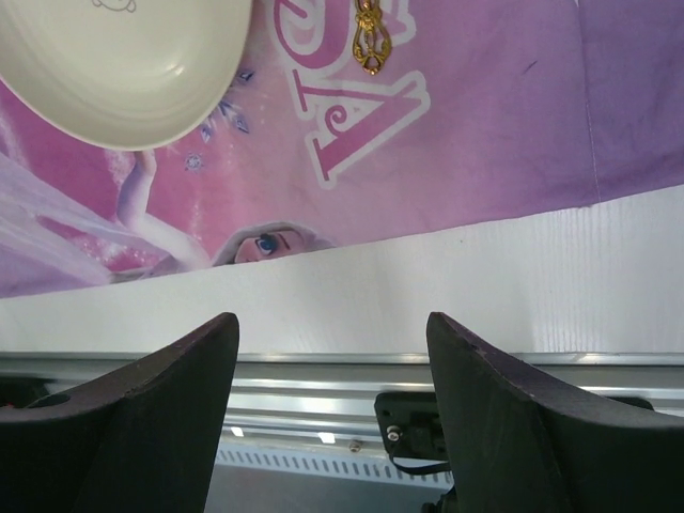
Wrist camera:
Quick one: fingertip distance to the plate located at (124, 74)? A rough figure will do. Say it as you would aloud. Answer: two hundred twenty-eight millimetres
